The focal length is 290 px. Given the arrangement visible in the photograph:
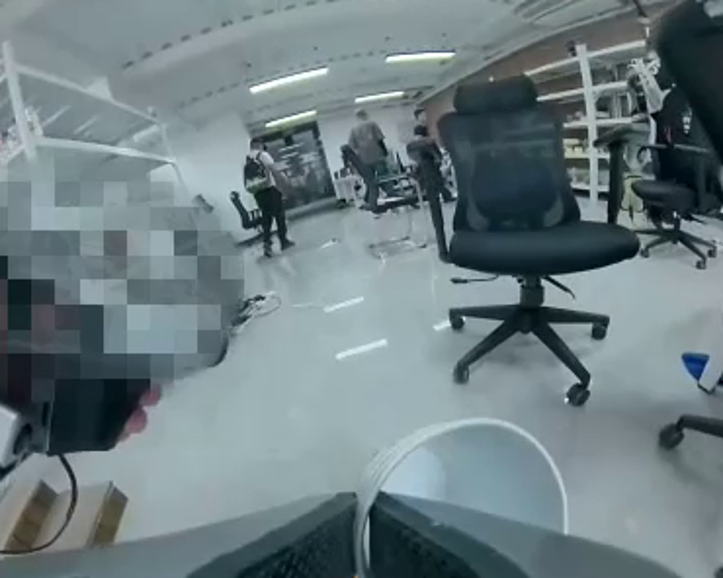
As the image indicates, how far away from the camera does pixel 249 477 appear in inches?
30.44

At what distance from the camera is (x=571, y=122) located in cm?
354.7

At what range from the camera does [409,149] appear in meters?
0.821

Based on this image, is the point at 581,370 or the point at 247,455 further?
the point at 247,455

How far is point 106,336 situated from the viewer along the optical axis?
0.340ft

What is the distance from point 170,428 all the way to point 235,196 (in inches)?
226.41

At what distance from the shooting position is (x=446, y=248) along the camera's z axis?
40.51 inches

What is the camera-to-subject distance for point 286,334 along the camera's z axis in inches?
65.47

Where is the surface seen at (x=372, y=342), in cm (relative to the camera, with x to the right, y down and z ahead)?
(5.0, 24.9, 136.3)

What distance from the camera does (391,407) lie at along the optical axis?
93.7 cm

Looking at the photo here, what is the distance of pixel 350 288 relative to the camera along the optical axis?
211.2cm

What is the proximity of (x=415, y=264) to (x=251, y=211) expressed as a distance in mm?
4877

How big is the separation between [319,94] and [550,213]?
618.7 centimetres

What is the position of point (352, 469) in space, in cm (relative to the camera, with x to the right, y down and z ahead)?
(-2.6, 50.7, 73.1)

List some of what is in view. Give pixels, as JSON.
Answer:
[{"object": "cup", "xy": [471, 467]}]

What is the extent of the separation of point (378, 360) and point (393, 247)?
1.827 meters

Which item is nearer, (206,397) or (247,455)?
(247,455)

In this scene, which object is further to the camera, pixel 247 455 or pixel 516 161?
pixel 516 161
